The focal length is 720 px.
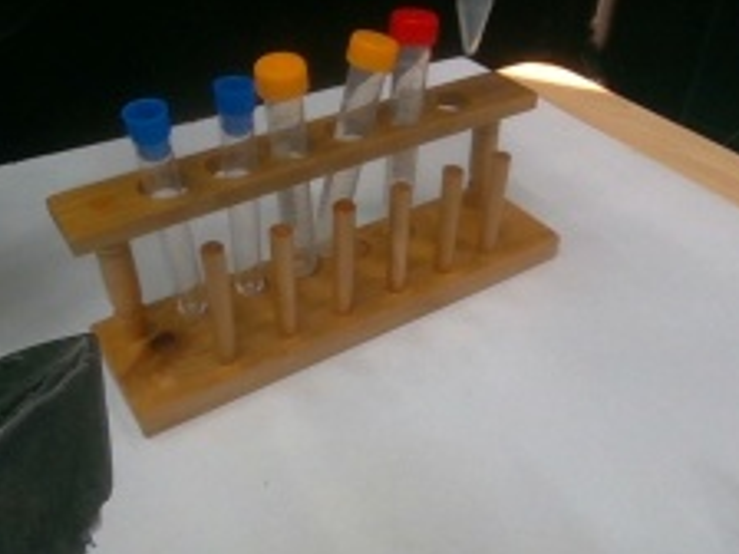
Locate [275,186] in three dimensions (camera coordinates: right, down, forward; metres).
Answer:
(-0.040, -0.038, 0.308)

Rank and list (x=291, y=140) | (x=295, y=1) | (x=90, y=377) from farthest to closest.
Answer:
(x=295, y=1), (x=291, y=140), (x=90, y=377)

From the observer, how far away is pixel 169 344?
32.4 cm

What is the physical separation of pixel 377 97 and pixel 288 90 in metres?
0.05

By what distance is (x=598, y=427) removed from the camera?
305 millimetres

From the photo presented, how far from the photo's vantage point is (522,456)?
29.2 centimetres

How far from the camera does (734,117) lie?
1.47 meters

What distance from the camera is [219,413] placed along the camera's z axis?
0.31 metres

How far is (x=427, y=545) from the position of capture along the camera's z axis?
0.26 metres

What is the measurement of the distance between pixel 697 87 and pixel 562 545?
1.44 m

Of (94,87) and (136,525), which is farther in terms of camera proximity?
(94,87)

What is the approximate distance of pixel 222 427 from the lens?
30.5cm

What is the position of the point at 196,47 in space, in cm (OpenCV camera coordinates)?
(-28.4, -37.5, 120.5)

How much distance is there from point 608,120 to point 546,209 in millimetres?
188

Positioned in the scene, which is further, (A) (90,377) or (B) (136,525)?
(B) (136,525)

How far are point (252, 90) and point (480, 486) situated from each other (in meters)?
0.18

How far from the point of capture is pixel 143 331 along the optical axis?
0.33m

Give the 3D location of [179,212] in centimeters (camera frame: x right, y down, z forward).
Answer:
(-7.5, -2.5, 28.8)

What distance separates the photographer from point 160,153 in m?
0.28

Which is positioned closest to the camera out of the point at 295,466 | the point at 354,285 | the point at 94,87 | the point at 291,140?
the point at 295,466

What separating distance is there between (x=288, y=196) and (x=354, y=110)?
0.161ft

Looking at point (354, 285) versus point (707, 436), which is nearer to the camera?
point (707, 436)

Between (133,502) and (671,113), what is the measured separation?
148.7 centimetres
